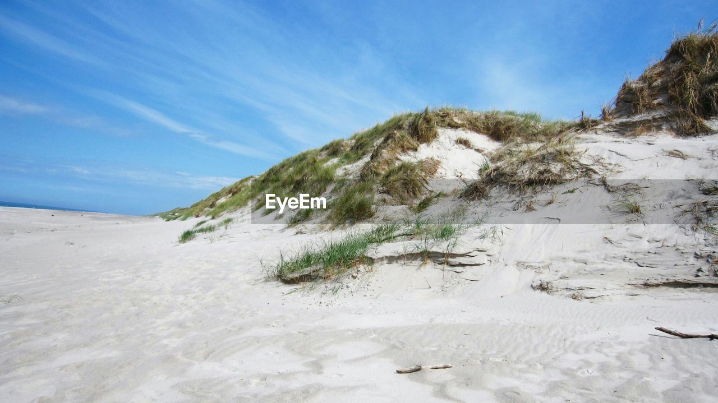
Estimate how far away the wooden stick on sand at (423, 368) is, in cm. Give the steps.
Opposite edges: (395, 372), (452, 365)
Physical size ≈ 37.6 cm
Size in the image = √((452 - 395)² + (372 - 365)²) = 57 px
Focal length ≈ 360 px
Distance from the camera = focal length · physical size / size in the image = 360 · 37.6 / 57 = 237.5 cm
